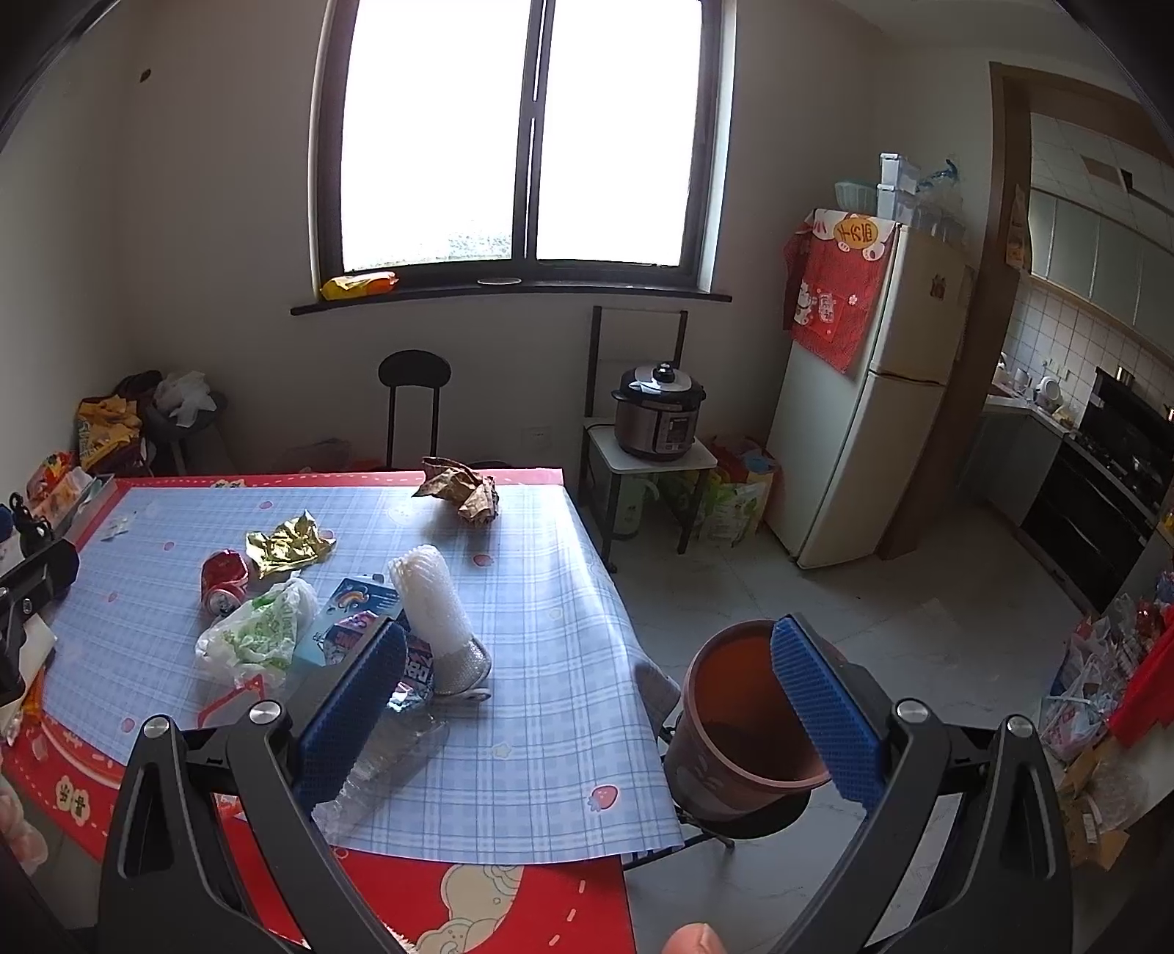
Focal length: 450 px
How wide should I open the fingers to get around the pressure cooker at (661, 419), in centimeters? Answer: 26.9 cm
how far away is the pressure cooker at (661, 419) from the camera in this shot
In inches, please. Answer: 54.3 in
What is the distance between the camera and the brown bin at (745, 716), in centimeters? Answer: 63.6 cm
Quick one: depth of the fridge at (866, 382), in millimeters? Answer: 1251 mm
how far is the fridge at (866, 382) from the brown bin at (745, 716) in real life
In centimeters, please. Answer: 115.8 cm
